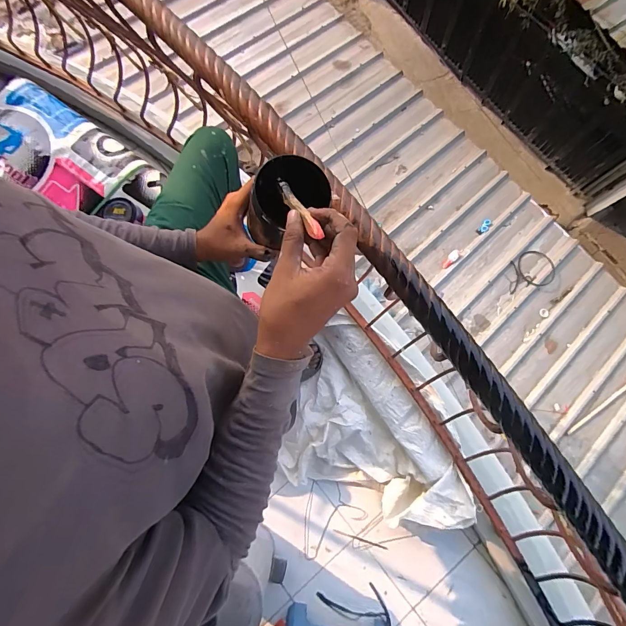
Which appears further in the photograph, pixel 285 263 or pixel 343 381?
pixel 343 381

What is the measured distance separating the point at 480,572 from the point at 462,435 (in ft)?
1.586

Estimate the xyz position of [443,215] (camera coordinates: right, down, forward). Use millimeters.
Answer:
(989, -735, 2593)

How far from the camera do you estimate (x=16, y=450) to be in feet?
0.593

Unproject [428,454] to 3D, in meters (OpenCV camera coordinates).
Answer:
(0.393, 0.472, 1.195)

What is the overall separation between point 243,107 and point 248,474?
20.67 inches

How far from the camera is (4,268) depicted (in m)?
0.231

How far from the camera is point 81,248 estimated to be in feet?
0.961

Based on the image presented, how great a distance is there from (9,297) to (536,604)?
1.575 metres

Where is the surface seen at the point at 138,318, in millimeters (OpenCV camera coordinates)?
(-135, 4, 292)

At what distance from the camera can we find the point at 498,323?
237.8cm

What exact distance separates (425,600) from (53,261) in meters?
1.543

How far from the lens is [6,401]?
0.188m

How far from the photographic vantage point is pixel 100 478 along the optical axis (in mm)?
201

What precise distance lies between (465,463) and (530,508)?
0.235 meters

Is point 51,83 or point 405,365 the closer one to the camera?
point 405,365

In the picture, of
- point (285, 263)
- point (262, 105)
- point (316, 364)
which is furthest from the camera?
point (316, 364)

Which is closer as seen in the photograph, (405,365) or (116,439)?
(116,439)

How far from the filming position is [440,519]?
3.736 ft

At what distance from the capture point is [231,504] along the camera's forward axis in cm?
34.8

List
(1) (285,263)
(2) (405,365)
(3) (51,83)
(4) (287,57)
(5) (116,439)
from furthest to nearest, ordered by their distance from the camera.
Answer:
(4) (287,57) → (3) (51,83) → (2) (405,365) → (1) (285,263) → (5) (116,439)

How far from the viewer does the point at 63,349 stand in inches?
8.92

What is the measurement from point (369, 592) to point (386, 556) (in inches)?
4.80
